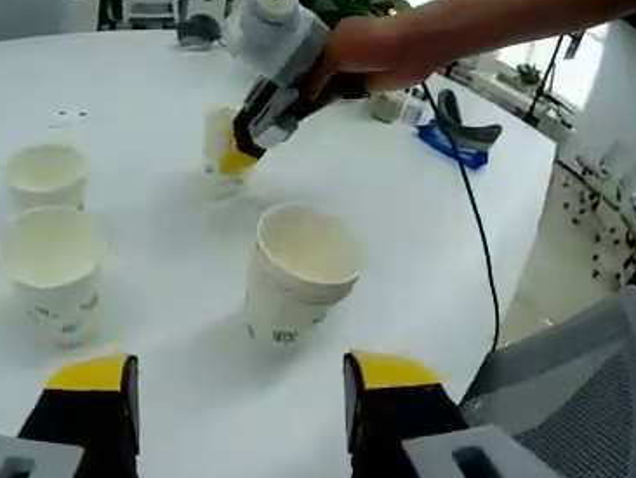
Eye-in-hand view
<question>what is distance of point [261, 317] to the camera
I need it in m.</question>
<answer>About 0.26 m</answer>
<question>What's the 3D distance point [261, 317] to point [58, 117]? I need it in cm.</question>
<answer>About 45 cm</answer>
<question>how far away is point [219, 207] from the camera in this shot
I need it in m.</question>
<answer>About 0.40 m</answer>
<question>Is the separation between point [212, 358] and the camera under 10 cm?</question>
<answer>No</answer>
